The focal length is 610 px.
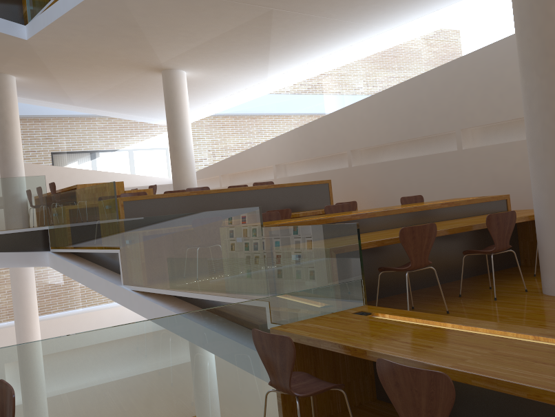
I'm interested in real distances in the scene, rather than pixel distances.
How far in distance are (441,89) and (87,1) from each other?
4.61 m

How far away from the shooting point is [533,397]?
2.17m

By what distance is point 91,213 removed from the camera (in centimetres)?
777

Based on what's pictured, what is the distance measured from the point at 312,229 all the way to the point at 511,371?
2215 millimetres

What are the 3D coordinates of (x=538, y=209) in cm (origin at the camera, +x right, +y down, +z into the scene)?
(210, 1, 491)

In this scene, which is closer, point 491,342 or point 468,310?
point 491,342

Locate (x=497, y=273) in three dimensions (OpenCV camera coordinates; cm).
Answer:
(226, 67, 629)

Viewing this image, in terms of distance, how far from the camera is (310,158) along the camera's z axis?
10.8 metres

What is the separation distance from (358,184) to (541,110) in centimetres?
487

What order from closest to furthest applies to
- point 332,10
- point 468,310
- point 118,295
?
point 468,310 → point 118,295 → point 332,10

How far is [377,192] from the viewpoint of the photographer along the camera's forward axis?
9.23 m

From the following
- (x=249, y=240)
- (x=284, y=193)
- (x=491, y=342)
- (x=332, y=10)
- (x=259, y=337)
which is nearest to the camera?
(x=491, y=342)

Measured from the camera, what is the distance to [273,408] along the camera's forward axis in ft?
12.2

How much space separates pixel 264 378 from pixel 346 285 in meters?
0.81

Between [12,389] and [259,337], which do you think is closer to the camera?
[12,389]

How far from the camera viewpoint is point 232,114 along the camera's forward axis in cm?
1291

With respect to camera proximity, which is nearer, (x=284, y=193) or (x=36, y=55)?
(x=284, y=193)

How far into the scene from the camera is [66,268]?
28.2 feet

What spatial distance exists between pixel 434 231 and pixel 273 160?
23.4 ft

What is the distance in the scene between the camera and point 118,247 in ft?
24.2

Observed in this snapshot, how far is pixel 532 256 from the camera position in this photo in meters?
6.53

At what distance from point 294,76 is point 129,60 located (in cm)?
288

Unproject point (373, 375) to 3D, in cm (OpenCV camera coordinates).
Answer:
(62, 109, 399)
